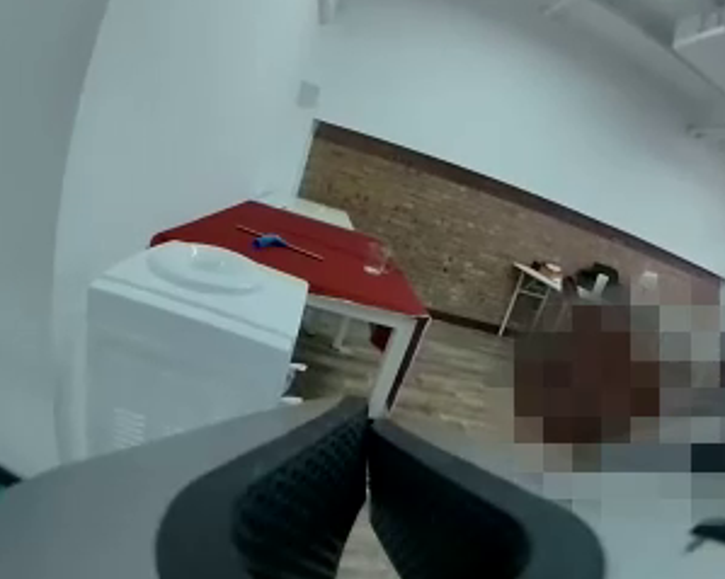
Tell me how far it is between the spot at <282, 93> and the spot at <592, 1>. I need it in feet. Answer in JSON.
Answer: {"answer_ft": 9}
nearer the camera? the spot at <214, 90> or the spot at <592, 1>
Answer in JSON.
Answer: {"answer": "spot at <214, 90>"}
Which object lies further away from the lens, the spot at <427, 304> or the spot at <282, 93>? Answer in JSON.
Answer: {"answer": "spot at <427, 304>"}
